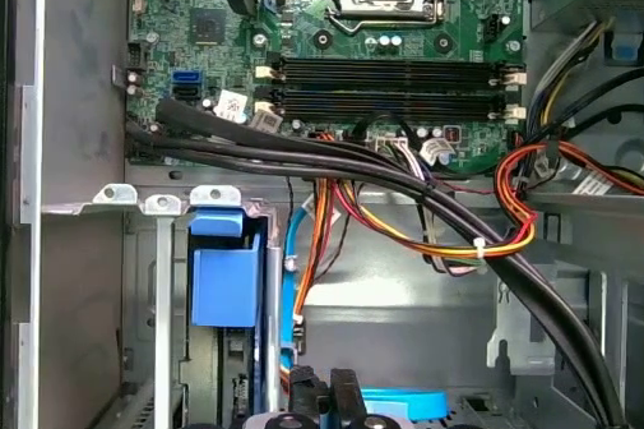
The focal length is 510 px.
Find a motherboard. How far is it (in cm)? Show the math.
Location: (342, 7)
Edge pixels: (129, 24), (522, 24)
Size in pixels = 522 - 129 = 393 px
Physical size ≈ 24.3 cm
Depth = focal length * physical size / size in pixels = 510 * 24.3 / 393 = 31.5 cm
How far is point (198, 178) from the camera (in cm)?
31.9
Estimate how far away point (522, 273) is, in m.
0.225
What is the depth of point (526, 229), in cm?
23.9
